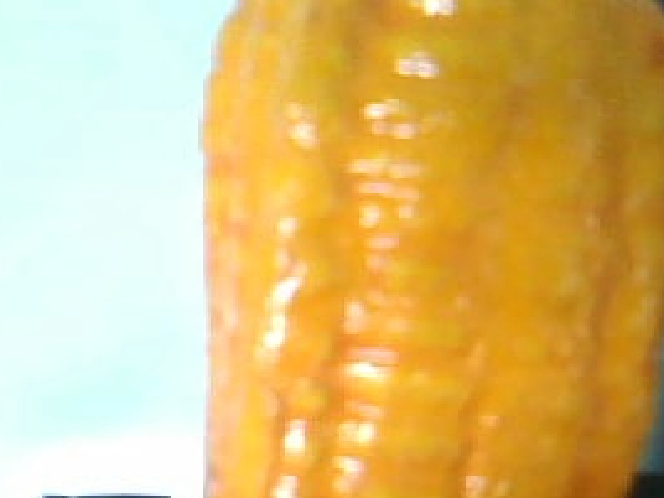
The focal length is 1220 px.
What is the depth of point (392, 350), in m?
0.097
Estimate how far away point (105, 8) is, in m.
0.196
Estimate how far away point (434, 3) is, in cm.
9.8
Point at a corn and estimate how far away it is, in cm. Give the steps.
Location: (449, 97)
Edges: (211, 363), (655, 377)
Span in pixels = sqrt((655 - 211)**2 + (377 - 363)**2) = 444 px
Real span ~ 3.8 cm
Distance = focal length * real span / span in pixels = 1220 * 3.8 / 444 = 10.4 cm
